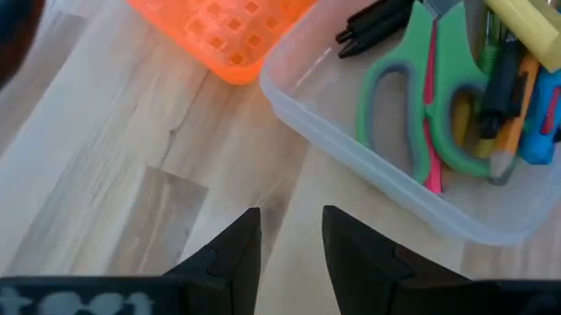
Tell me: which way should the gripper move sideways to line up with the yellow marker seen at (530, 18), left or right?
right

Moving the yellow marker seen at (530, 18) toward the green-handled scissors seen at (459, 77): up or down, as seen in the picture?
down

In the image, to move the orange pencil seen at (508, 137) to the yellow marker seen at (530, 18), is the direction down or up?
up

Does the green-handled scissors seen at (459, 77) lie to the left of the claw here? Yes or no?
No

State which side of the image the orange pencil seen at (508, 137) should be moved toward to align with the gripper.
left

